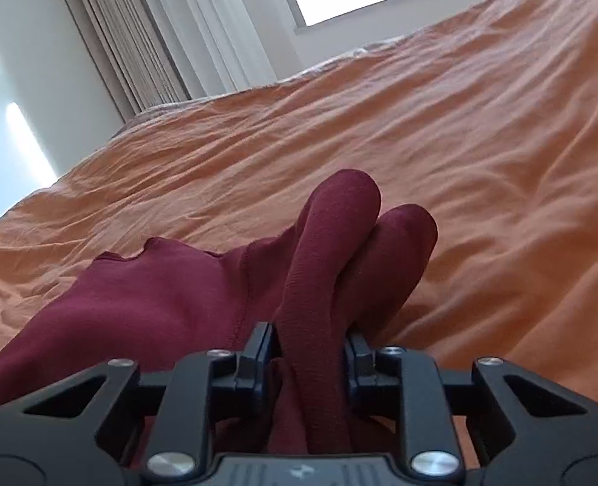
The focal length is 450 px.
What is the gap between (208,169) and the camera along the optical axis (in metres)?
0.54

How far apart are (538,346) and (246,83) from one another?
2813mm

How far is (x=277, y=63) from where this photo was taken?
2726 mm

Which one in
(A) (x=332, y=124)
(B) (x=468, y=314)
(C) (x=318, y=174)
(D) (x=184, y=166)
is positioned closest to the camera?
(B) (x=468, y=314)

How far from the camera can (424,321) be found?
21.5 centimetres

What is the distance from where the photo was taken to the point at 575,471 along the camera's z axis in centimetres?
5.1

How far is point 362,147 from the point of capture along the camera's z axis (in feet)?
1.42

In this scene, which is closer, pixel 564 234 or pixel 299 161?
pixel 564 234

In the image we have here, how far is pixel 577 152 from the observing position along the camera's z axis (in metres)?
0.26

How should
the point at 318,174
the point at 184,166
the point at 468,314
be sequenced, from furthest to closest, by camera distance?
the point at 184,166 → the point at 318,174 → the point at 468,314

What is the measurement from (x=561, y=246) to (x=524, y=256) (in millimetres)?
22

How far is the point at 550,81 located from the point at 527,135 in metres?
0.08

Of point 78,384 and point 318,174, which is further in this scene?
point 318,174

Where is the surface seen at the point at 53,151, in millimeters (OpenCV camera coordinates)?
(-1437, -520, 2316)

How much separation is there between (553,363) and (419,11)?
9.069 feet

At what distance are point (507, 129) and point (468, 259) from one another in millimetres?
158

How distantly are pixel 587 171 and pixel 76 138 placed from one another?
9.276 ft

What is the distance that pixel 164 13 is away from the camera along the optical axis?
2.57 meters

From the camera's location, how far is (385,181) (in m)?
0.37

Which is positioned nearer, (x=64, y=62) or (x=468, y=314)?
(x=468, y=314)

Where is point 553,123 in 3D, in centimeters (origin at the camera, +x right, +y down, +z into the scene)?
(19.9, -9.1, 30.2)

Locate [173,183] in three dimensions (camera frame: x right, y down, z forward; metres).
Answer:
(-0.153, -0.072, 0.535)

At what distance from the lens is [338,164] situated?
0.42 metres
